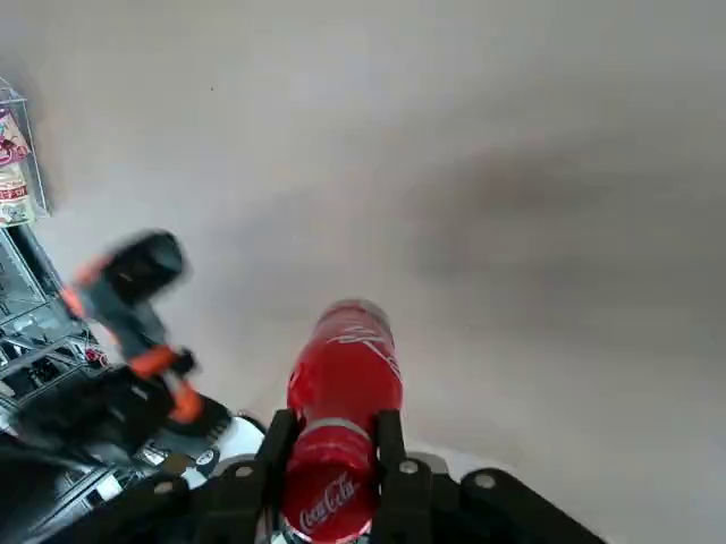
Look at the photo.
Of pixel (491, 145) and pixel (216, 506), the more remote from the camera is pixel (491, 145).
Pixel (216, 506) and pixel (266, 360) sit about 71 cm from each other.
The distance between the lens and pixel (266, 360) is 78 cm.
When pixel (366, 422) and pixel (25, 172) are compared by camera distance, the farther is pixel (25, 172).
